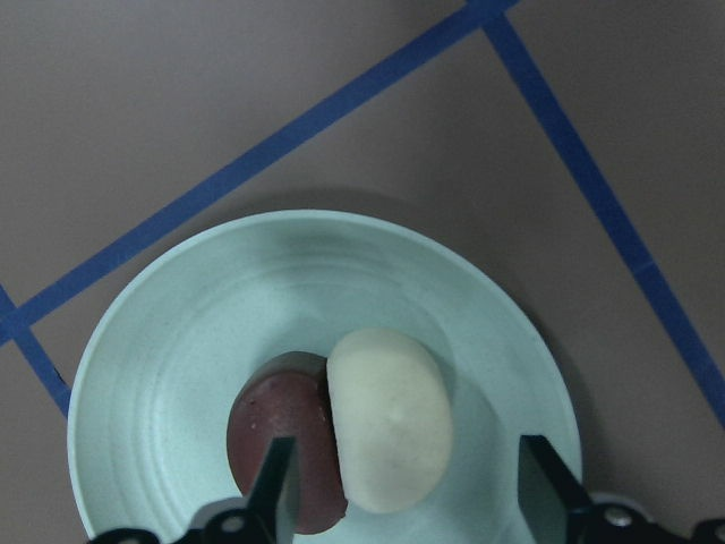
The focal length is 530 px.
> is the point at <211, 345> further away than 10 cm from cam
Yes.
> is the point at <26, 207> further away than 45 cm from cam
No.
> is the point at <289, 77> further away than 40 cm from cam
No.
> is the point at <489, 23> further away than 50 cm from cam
No.
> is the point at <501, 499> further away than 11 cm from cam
Yes.
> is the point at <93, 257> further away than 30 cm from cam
No.
